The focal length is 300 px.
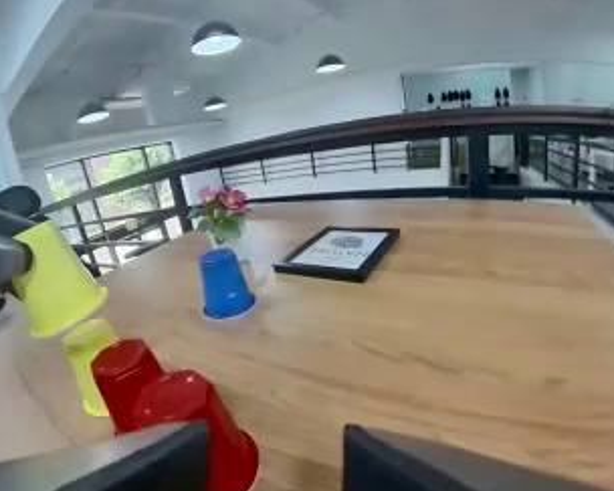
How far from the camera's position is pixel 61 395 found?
0.806 ft

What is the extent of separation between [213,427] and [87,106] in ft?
18.161

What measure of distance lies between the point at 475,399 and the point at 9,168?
10.948ft

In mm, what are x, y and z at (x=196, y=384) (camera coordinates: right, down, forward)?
(-63, 80, 157)

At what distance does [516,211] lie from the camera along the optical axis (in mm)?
628

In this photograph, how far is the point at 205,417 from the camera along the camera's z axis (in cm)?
14.4

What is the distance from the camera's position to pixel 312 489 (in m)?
0.155

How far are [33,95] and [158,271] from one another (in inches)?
223.25

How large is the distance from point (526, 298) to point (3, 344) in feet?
2.557

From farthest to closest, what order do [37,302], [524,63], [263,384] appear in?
[524,63] > [263,384] > [37,302]

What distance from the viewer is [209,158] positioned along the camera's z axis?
1.209 metres

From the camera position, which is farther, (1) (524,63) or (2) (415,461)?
(1) (524,63)

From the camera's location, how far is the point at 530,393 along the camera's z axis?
0.197m

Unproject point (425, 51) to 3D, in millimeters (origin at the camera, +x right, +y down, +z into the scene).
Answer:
(2078, -3387, 4809)

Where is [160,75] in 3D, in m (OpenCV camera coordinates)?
(-2.667, -3.260, 5.046)

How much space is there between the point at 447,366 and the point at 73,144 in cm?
608.9

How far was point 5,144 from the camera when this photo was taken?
189.9 centimetres

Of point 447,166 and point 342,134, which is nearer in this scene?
point 342,134

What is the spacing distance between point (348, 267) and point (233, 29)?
3205 mm

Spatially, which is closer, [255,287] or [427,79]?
[255,287]

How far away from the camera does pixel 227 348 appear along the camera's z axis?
0.308 meters

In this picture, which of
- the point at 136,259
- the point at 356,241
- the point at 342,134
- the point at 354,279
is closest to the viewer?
the point at 354,279

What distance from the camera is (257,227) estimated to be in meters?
0.764
